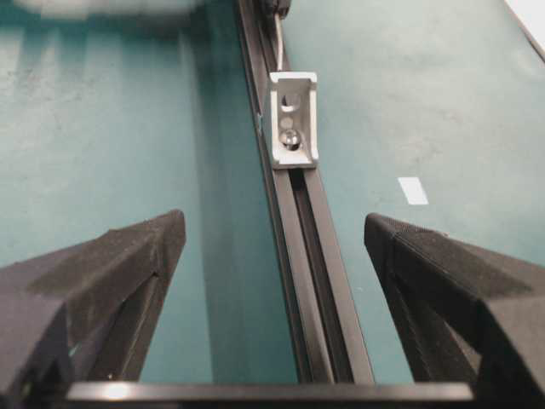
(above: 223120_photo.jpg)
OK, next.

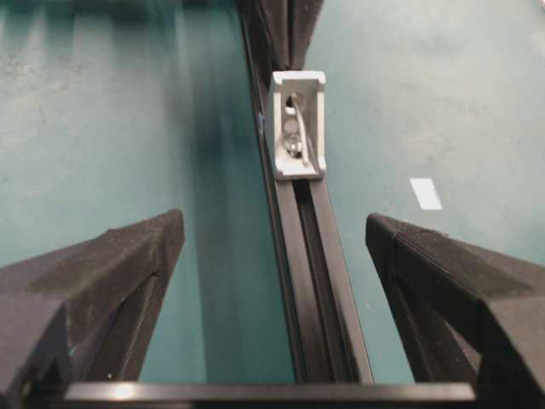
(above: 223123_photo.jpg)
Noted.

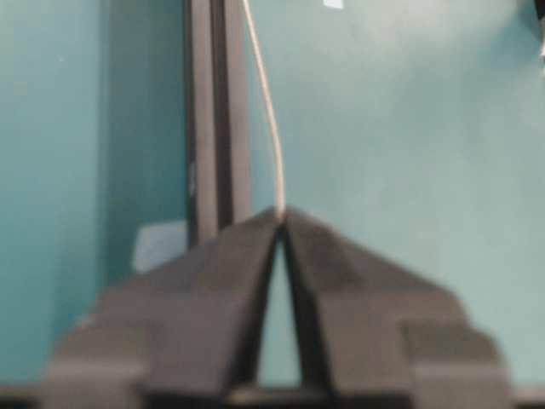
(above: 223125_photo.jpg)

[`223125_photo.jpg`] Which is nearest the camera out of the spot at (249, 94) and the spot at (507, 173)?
spot at (249, 94)
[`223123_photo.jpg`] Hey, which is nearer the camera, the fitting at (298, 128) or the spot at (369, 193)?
fitting at (298, 128)
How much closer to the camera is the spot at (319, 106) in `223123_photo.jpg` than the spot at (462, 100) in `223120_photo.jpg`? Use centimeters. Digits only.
12.8
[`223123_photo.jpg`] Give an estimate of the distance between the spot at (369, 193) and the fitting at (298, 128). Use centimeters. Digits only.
6.0
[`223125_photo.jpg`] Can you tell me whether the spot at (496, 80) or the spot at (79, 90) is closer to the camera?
spot at (79, 90)
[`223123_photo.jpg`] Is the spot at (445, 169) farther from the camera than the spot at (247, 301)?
yep
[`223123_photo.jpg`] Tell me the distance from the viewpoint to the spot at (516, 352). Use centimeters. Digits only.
8.5
